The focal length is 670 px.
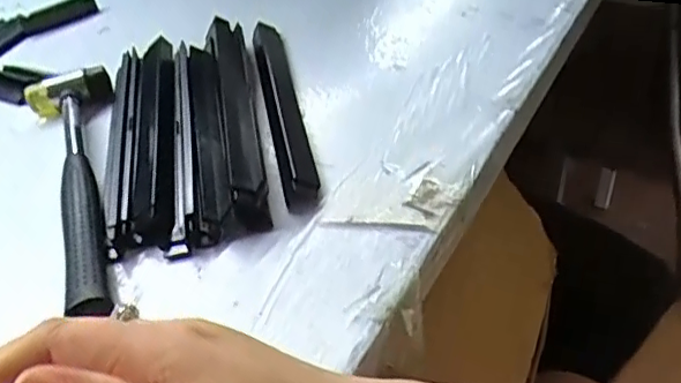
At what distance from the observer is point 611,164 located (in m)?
0.927

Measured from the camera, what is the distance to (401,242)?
370 mm

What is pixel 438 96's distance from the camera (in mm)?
486

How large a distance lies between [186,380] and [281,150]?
236mm

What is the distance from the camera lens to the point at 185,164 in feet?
1.371

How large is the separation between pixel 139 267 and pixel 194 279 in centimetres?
3.7

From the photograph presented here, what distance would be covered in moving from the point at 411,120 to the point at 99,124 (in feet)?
0.739

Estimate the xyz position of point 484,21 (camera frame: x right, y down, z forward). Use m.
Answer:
(0.120, -0.142, 0.560)

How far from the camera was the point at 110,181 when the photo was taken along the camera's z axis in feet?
1.369

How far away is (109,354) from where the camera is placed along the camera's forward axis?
0.217 m

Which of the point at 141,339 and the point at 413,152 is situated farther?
the point at 413,152

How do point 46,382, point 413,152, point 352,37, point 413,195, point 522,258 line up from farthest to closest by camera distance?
1. point 352,37
2. point 522,258
3. point 413,152
4. point 413,195
5. point 46,382

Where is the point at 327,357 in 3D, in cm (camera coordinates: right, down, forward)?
(-0.6, 8.0, 32.3)

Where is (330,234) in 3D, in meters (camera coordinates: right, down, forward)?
(-0.006, 0.025, 0.382)

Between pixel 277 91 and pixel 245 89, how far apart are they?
0.023 m

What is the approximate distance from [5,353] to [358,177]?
0.782 feet

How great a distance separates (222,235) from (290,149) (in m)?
0.073

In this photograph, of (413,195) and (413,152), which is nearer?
(413,195)

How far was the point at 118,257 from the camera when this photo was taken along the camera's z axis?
38.3 centimetres

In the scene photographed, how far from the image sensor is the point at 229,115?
447mm

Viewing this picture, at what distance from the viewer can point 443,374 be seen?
2.527ft

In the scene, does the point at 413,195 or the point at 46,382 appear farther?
the point at 413,195

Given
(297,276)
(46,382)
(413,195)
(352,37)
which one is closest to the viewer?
(46,382)
